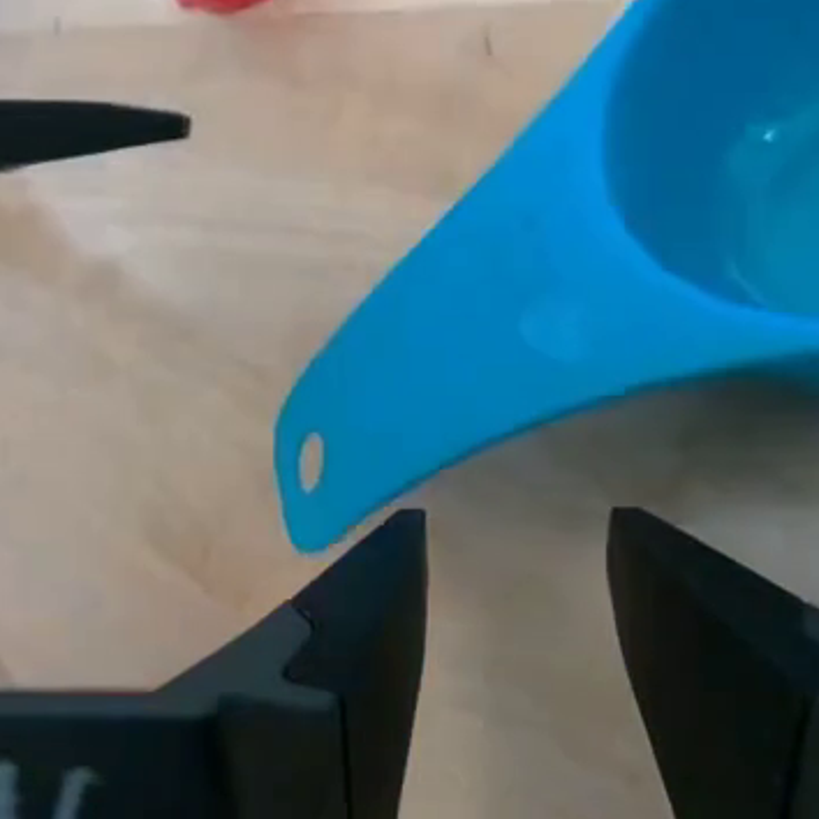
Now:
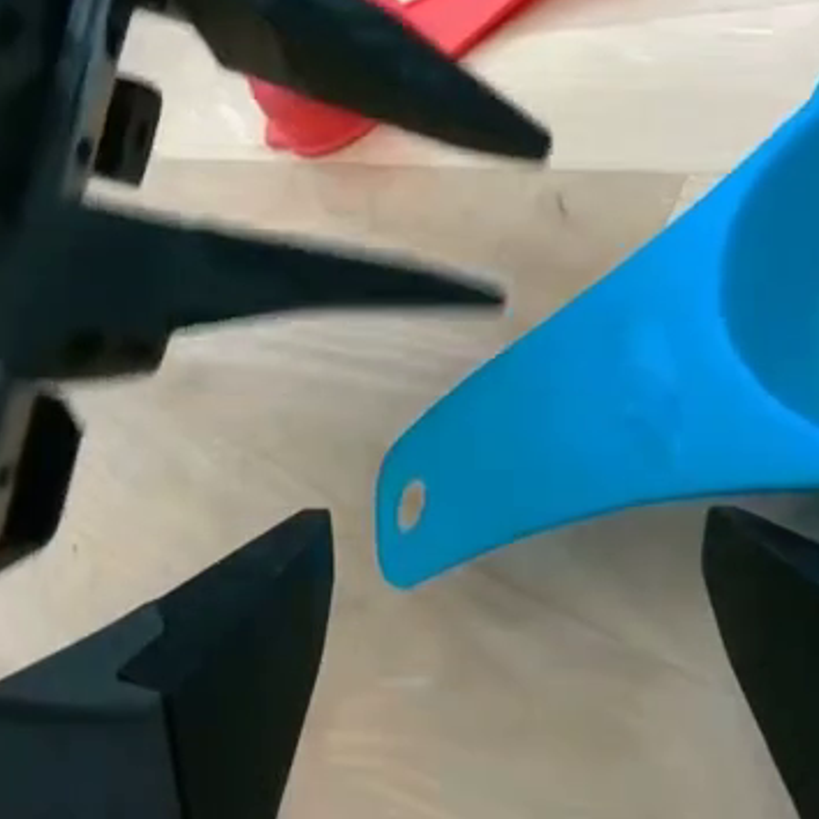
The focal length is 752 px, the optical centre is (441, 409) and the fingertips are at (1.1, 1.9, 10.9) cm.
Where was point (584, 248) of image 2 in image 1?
[512, 88]
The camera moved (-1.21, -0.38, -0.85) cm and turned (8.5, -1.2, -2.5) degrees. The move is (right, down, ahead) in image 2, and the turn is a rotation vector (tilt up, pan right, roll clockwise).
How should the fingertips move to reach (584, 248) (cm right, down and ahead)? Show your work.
Match in image 1: (512, 88)
Lens distortion: small
Corrected for the turn = (512, 88) rotated by (-8.5, 1.2, 2.5) degrees = (535, 216)
Parallax in x = 535 - 584 = -49 px
Pixels from centre = 535 - 441 = 94 px
Depth = (focal length × move right - pixels from centre × move ahead) / parallax = (752 × (-1.21) - 94 × (-0.85)) / (-49) = (-909.92 - (-79.9)) / (-49) = -830.02 / (-49) = 16.9 cm
Right of the camera = (x - centre x) × depth / focal length = (584 - 441) × 16.9 / 752 = 3.2 cm
Down from the camera = (y - centre y) × depth / focal length = (248 - 409) × 16.9 / 752 = -3.6 cm
From the fingertips = (right, down, depth) - fingertips = (3.2, -3.6, 16.9) - (1.1, 1.9, 10.9) = (2.1, -5.5, 6.0) cm
Between the fingers? no
